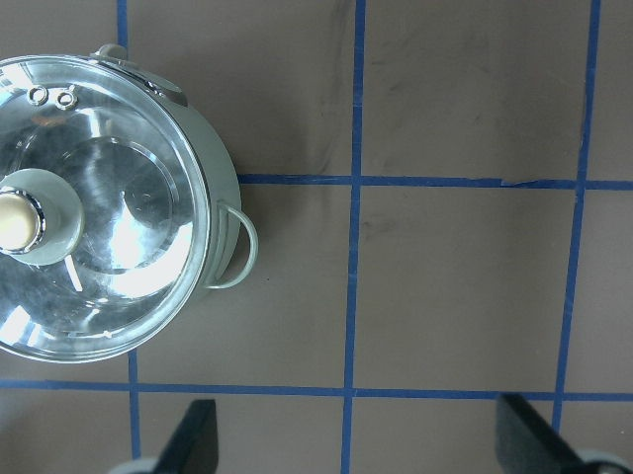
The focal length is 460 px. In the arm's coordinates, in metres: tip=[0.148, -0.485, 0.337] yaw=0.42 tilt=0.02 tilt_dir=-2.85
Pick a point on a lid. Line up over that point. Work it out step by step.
Lid: pixel (104, 202)
Spot straight below the gripper: (337, 262)
Error right in the image ≈ -0.199 m
Error up in the image ≈ 0.070 m
Image right, in the arm's axes = (cos(yaw), sin(yaw)) = (cos(0.42), sin(0.42)) = (0.913, 0.408)
Image up, in the arm's axes = (-sin(yaw), cos(yaw)) = (-0.408, 0.913)
Move = error right × image right + error up × image up = -0.199 × (0.913, 0.408) + 0.070 × (-0.408, 0.913) = (-0.210, -0.017) m
Goal = tip + move = (0.148, -0.485) + (-0.210, -0.017) = (-0.062, -0.502) m
Distance to move = √((-0.210)² + (-0.017)²) = 0.211 m
Lined up to begin with (within 0.02 m)? 0.211 ≥ 0.02, so no
